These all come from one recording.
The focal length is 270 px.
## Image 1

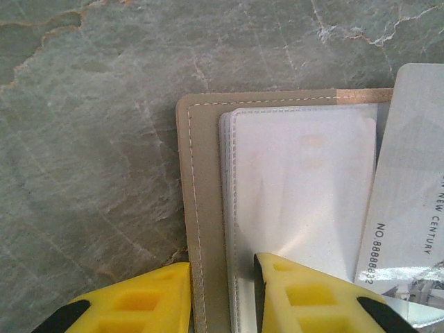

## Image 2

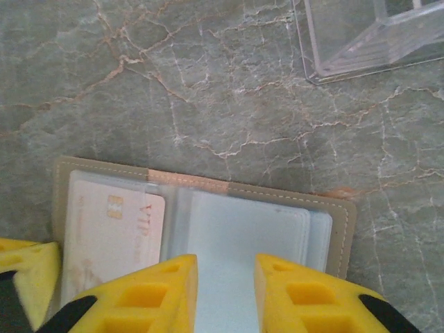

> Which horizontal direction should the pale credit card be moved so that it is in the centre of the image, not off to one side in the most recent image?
Right
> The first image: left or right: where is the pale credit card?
Right
